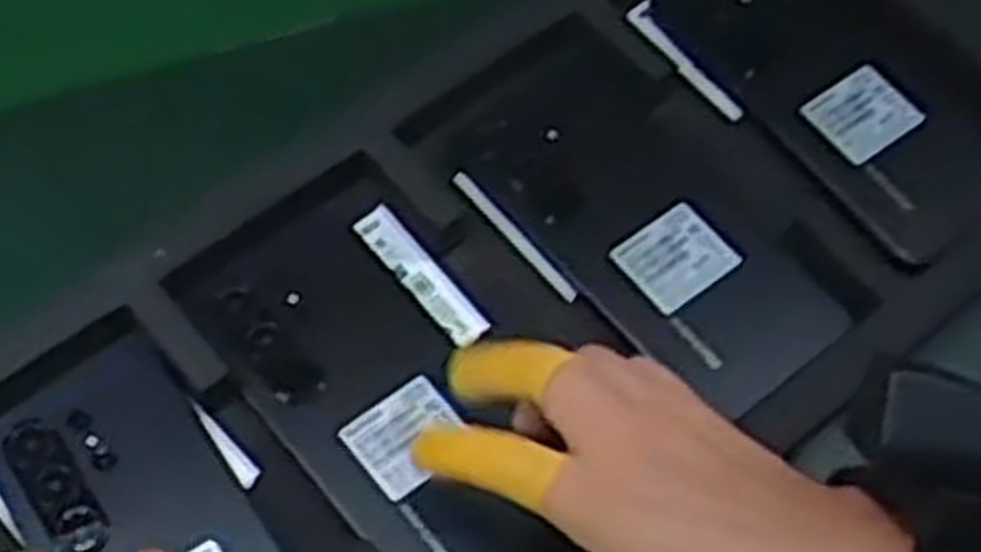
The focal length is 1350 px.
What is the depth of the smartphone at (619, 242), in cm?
53.5
